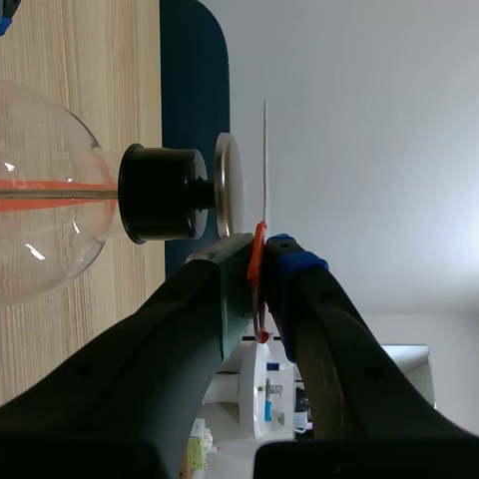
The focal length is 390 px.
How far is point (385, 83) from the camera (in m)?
1.041
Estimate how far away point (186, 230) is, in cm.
14.7
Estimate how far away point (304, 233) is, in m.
1.718
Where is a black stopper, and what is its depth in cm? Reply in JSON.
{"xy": [165, 189], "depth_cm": 13.9}
